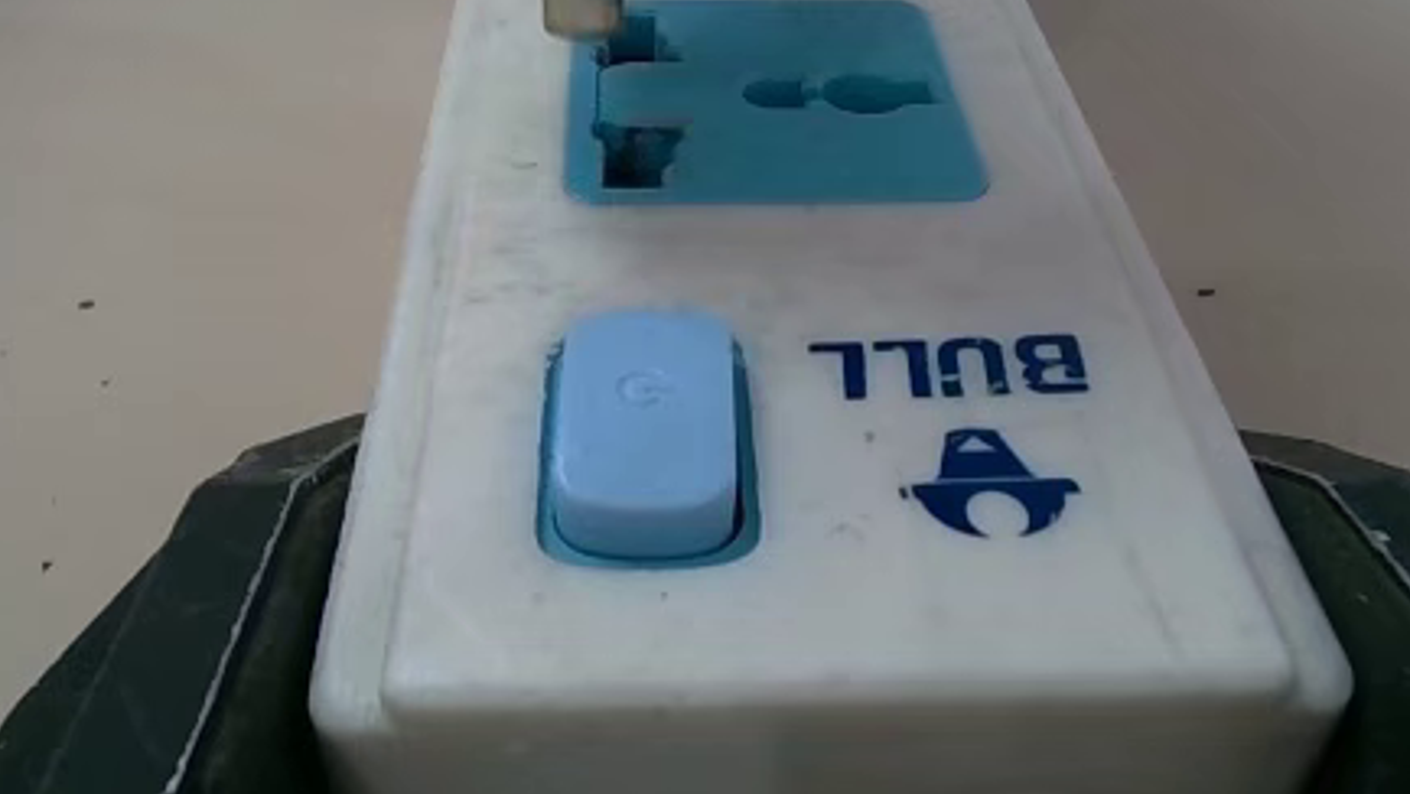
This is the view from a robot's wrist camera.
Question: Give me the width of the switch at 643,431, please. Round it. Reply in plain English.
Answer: 1 centimeter, roughly.

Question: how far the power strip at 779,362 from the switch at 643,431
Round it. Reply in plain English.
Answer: I get 1 centimeter.

